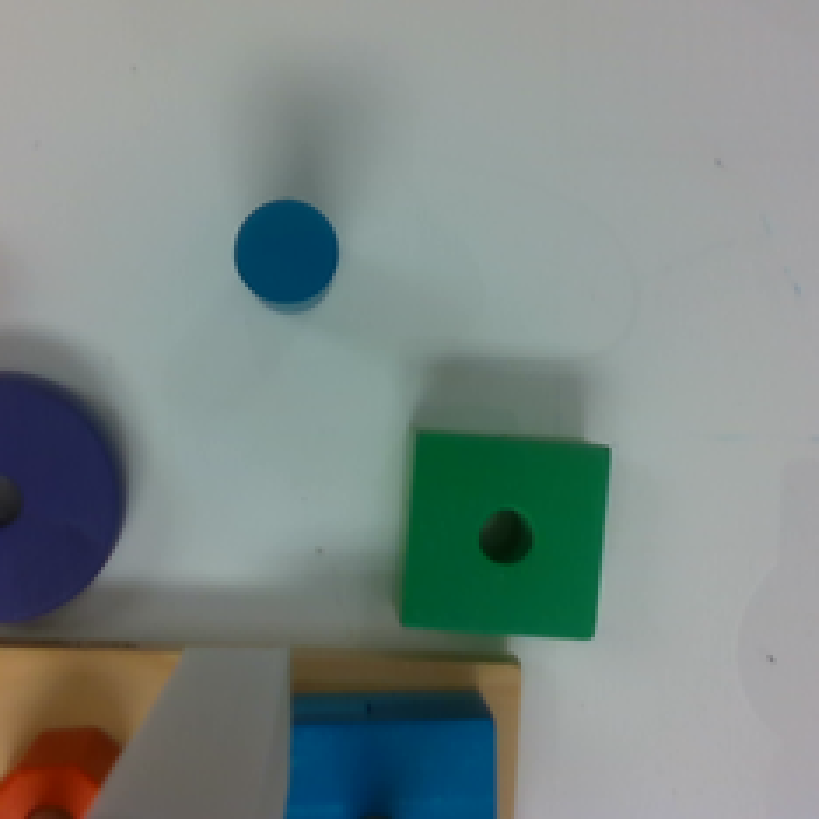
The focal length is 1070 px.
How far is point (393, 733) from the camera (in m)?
0.31
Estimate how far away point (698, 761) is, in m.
0.36
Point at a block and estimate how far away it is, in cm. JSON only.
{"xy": [505, 551], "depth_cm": 34.5}
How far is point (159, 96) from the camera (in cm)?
35.0
